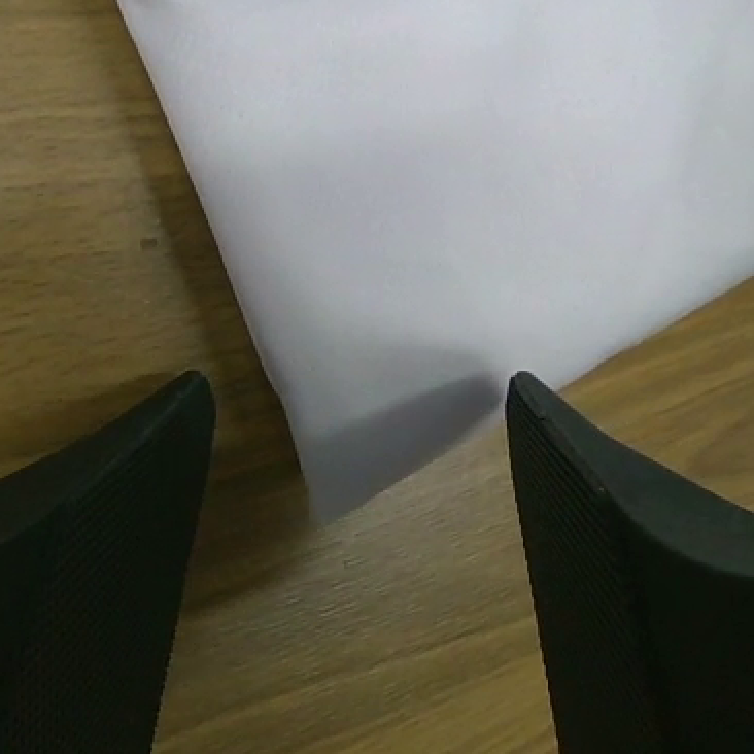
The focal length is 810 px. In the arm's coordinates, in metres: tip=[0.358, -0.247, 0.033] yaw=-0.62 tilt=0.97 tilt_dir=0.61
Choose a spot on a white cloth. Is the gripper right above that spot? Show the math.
White cloth: pixel (518, 64)
Going straight down, the gripper lands at: (347, 389)
Offset right in the picture ≈ 0.036 m
Offset up in the picture ≈ 0.065 m
Picture right, in the arm's axes = (cos(yaw), sin(yaw)) = (cos(-0.62), sin(-0.62)) = (0.814, -0.581)
Picture up, in the arm's axes = (-sin(yaw), cos(yaw)) = (0.581, 0.814)
Move = offset right * picture right + offset up * picture up = 0.036 * (0.814, -0.581) + 0.065 * (0.581, 0.814) = (0.067, 0.032) m
Target = tip + move = (0.358, -0.247) + (0.067, 0.032) = (0.425, -0.215) m
Length of the move = sqrt(0.067^2 + 0.032^2) = 0.074 m
Lined up (within 0.02 m)? 0.074 >= 0.02, so no
